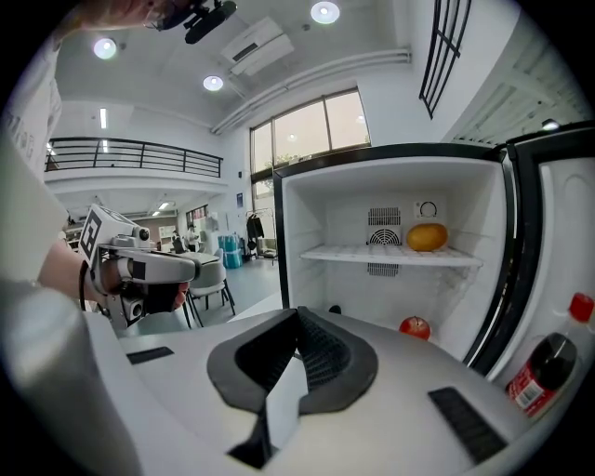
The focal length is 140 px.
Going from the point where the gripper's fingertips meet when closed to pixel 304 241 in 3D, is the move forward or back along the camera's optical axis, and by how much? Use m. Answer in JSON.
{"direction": "forward", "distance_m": 0.213}

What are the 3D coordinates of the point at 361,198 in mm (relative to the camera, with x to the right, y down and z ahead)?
(179, -114, 372)

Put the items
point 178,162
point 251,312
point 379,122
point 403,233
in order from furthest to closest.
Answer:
point 178,162 > point 379,122 > point 251,312 > point 403,233

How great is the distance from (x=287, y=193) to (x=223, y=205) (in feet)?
16.010

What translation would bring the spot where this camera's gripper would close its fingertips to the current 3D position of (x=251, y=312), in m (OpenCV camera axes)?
(-0.203, 0.282, 0.466)

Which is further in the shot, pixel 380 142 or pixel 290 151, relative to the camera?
pixel 290 151

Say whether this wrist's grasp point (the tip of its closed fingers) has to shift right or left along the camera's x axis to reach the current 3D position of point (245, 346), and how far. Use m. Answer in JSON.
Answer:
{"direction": "left", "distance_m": 0.018}

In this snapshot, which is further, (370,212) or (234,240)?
(234,240)

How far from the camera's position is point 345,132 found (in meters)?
2.706

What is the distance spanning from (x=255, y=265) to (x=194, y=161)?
12.058 feet

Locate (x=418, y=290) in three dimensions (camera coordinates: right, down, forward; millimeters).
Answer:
(345, 149, 315)

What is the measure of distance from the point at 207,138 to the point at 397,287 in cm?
572.8

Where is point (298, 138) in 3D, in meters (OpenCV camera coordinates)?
(0.022, -2.609, 3.228)

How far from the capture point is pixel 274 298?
68.5 centimetres

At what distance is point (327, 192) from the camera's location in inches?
13.69

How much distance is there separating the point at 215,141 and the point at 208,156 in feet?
2.223

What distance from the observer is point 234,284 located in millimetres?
2559

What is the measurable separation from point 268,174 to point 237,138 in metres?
1.765

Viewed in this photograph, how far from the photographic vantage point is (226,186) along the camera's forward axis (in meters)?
4.219

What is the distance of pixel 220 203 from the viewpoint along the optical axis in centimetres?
438.5

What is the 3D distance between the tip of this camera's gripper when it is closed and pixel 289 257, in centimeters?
16.9

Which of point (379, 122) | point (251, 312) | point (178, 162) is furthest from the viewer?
point (178, 162)

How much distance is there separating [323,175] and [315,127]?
3.860 meters

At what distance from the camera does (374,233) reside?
0.362 m

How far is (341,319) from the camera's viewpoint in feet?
0.281

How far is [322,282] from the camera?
0.426 metres
